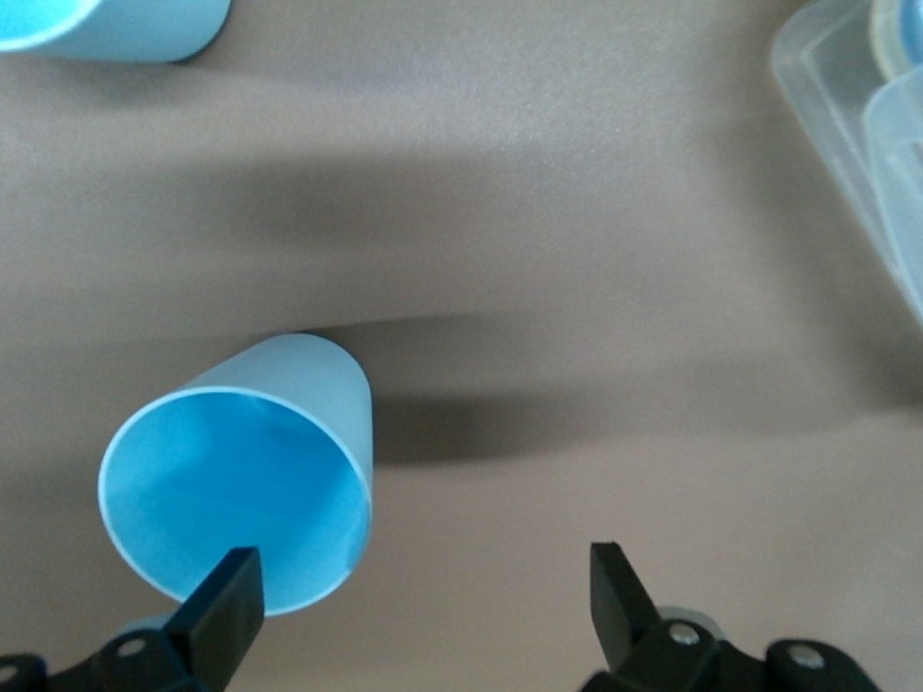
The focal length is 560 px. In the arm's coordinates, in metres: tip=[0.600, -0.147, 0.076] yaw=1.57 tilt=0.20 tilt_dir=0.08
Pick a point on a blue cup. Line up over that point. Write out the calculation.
Blue cup: pixel (251, 454)
Spot straight below the gripper: (434, 425)
Offset right in the picture ≈ -0.074 m
Offset up in the picture ≈ -0.003 m
Picture right, in the arm's axes = (cos(yaw), sin(yaw)) = (cos(1.57), sin(1.57)) = (0.001, 1.000)
Picture up, in the arm's axes = (-sin(yaw), cos(yaw)) = (-1.000, 0.001)
Move = offset right * picture right + offset up * picture up = -0.074 * (0.001, 1.000) + (-0.003) * (-1.000, 0.001) = (0.003, -0.074) m
New position = tip + move = (0.600, -0.147) + (0.003, -0.074) = (0.603, -0.221) m
Distance to move = sqrt(0.003^2 + (-0.074)^2) = 0.074 m
Lined up already (within 0.02 m)? 0.074 >= 0.02, so no
